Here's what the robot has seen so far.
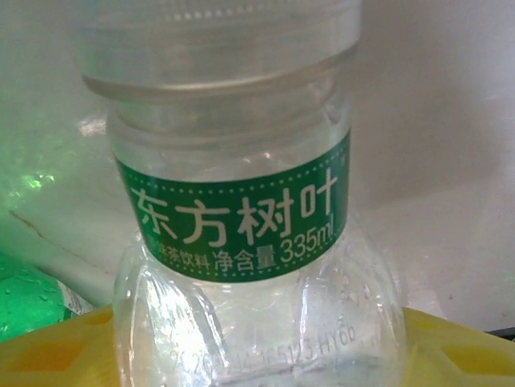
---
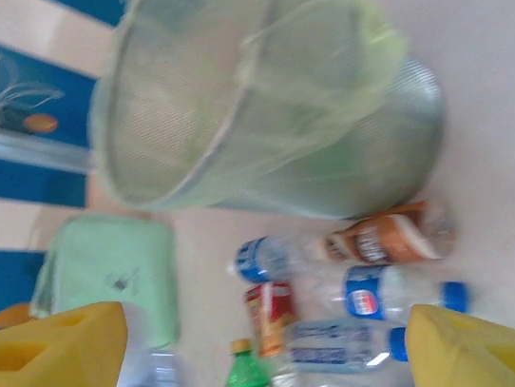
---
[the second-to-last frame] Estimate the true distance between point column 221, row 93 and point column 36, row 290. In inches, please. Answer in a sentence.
That's roughly 3.8 in.
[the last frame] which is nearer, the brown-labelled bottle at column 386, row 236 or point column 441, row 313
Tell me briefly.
Going with point column 441, row 313.
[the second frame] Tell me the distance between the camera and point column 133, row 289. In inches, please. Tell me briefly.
Around 27.7 in.
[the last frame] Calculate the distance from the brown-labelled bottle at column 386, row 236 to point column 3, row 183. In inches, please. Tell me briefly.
About 31.3 in.
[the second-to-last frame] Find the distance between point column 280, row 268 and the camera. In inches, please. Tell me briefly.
3.0 in or so.
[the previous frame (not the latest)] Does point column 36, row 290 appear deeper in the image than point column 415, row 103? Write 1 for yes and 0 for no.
1
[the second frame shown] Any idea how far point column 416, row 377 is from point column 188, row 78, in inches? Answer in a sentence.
My estimate is 16.1 in.
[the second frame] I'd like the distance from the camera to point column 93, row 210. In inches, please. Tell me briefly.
35.6 in or so.
